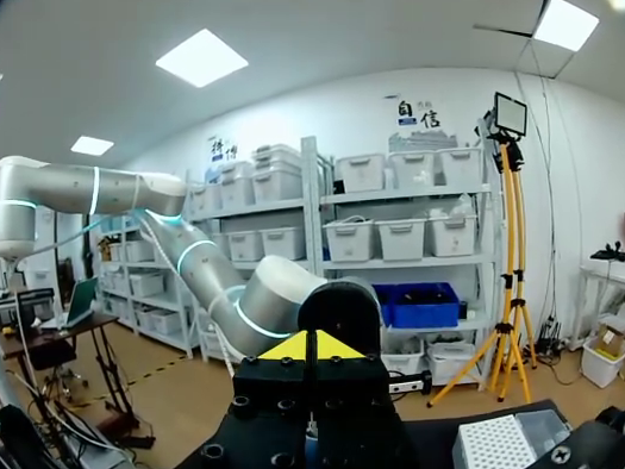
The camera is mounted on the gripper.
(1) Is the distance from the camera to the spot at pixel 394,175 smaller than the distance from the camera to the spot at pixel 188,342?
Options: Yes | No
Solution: Yes
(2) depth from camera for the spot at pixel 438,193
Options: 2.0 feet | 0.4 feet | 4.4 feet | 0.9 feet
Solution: 4.4 feet
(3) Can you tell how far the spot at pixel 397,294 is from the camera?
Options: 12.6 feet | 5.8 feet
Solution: 5.8 feet
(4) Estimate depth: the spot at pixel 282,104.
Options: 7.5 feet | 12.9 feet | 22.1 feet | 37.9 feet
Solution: 7.5 feet
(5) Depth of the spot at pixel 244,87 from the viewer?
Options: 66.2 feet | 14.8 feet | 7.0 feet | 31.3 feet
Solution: 7.0 feet
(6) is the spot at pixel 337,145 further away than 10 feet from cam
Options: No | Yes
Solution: No
